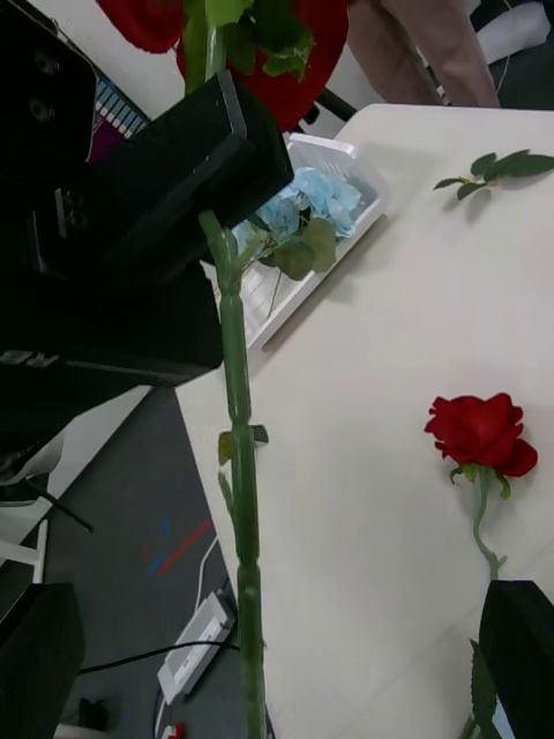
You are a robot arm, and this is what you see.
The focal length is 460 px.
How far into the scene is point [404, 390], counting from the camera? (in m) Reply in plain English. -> The camera sees point [404, 390] at a depth of 0.540 metres.
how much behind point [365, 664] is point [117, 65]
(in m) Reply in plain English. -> Point [117, 65] is farther from the camera than point [365, 664] by 1.535 metres.
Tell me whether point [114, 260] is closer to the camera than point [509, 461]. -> yes
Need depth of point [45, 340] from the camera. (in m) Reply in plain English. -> Relative to the camera, point [45, 340] sits at a depth of 0.107 metres.
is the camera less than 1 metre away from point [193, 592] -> no
